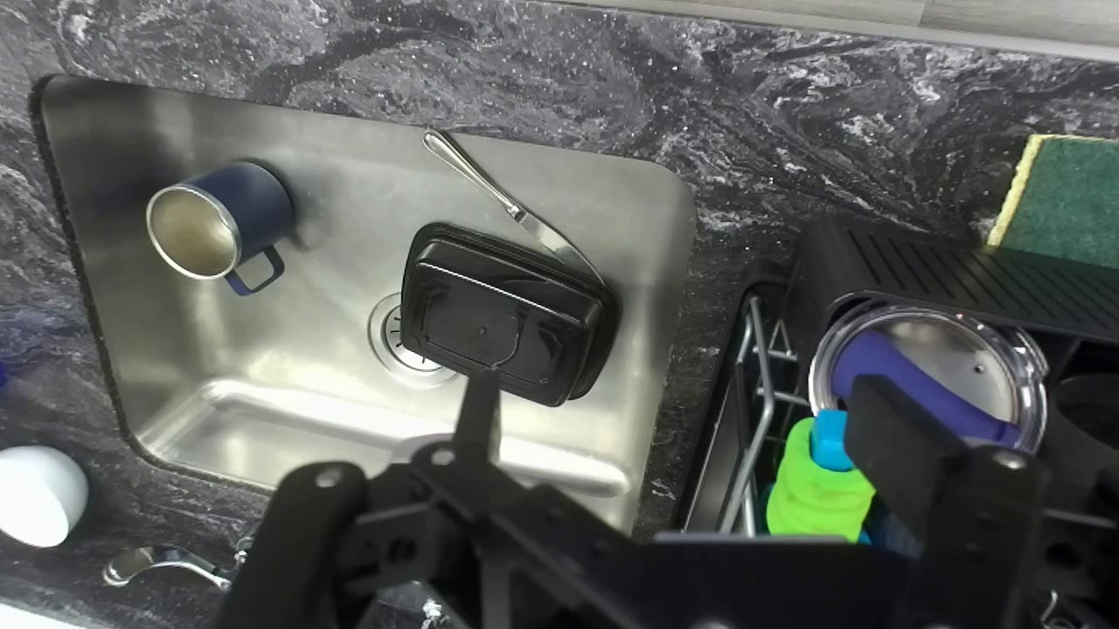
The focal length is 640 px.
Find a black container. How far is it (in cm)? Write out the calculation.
Pixel: (489, 324)
Edges: (404, 274), (606, 354)
Size in pixels = √((606 - 404)² + (354 - 274)²) = 217 px
Real size ≈ 21.9 cm
Depth = focal length × real size / size in pixels = 640 × 21.9 / 217 = 64.6 cm
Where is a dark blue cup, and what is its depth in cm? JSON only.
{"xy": [254, 204], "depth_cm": 61.3}
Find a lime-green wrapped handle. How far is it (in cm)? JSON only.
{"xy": [816, 494], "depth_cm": 24.0}
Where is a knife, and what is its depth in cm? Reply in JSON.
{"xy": [481, 179], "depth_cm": 60.3}
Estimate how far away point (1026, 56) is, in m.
0.350
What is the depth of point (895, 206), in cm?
39.7
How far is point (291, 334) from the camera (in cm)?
73.8
